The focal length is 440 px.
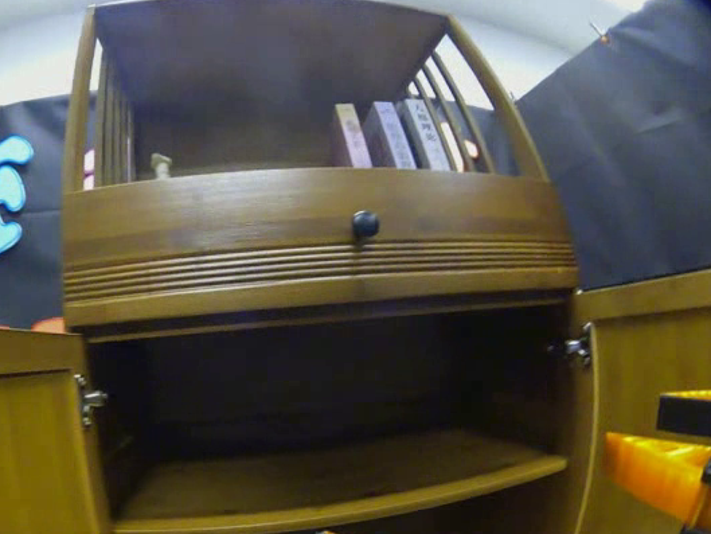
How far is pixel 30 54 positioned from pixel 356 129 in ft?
4.422

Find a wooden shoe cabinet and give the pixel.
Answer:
[305, 241]

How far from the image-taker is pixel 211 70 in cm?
67.1

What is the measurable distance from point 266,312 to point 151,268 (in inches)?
4.14

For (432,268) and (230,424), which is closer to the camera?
(432,268)

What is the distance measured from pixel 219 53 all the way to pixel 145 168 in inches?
11.15

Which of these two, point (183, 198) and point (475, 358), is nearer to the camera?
point (183, 198)

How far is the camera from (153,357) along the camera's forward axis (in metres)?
0.557

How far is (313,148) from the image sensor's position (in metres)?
0.861

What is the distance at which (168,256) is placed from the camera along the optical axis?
1.086 feet

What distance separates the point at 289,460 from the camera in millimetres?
500

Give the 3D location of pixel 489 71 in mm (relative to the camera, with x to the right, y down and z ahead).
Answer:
(219, -329, 555)

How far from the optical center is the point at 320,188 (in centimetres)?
39.5

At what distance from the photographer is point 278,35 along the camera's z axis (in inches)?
24.77

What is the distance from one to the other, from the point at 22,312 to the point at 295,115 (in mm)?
722

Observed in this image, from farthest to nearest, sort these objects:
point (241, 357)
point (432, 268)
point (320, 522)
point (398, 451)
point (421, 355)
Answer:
point (421, 355)
point (241, 357)
point (398, 451)
point (432, 268)
point (320, 522)

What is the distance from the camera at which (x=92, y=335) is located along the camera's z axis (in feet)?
0.982

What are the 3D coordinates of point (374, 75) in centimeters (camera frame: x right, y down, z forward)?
(6.6, -42.7, 78.0)
